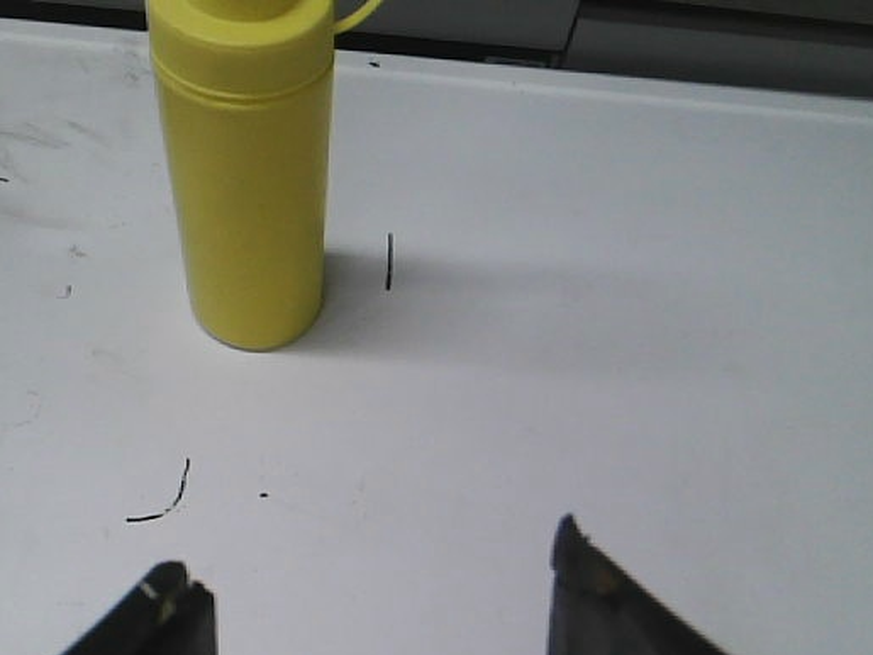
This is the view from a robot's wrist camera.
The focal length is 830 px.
Would the gripper have to move left or right to meet the bottle at pixel (243, 67)? -> left
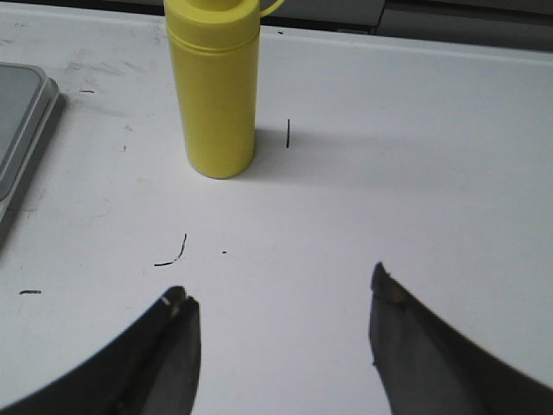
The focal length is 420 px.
Would the gripper have to move left or right to meet the bottle at pixel (213, 34)? -> left
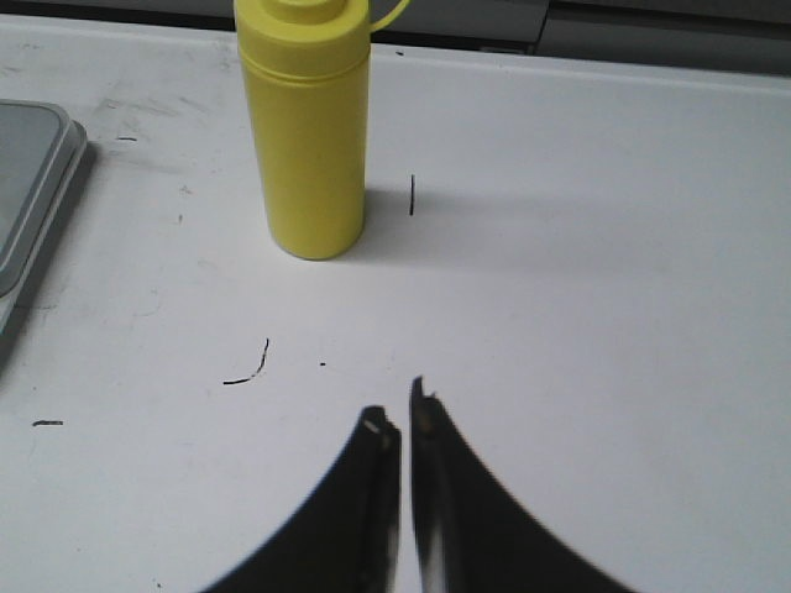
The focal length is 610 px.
Would the gripper have to move left or right to meet the bottle at pixel (303, 48)? -> left
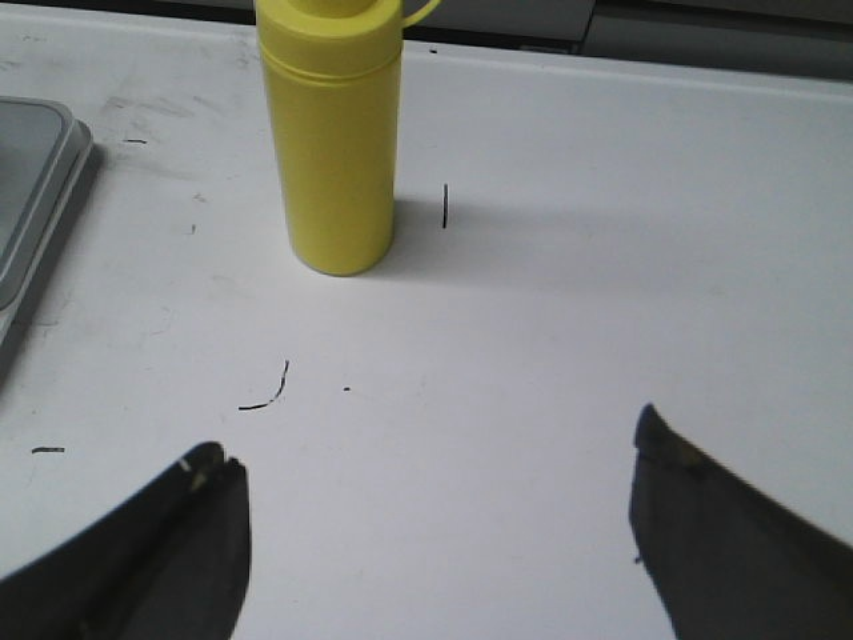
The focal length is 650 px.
Would the gripper have to move left or right to meet the bottle at pixel (329, 52)? -> left
